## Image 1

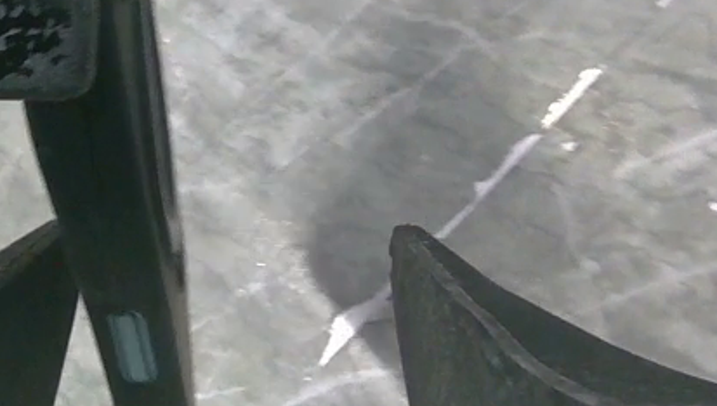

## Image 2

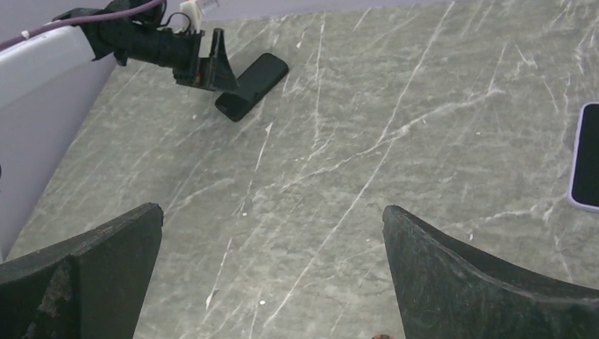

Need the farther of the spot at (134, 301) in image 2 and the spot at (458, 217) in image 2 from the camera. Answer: The spot at (458, 217) in image 2
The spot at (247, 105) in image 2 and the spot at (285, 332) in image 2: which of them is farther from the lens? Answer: The spot at (247, 105) in image 2
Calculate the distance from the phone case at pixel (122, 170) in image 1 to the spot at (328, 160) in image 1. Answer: 0.15 meters
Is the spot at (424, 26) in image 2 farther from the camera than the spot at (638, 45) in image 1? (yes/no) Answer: Yes
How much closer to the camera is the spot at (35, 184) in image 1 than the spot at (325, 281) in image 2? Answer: 0.25 meters
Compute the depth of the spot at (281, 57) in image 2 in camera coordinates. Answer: 0.75 meters
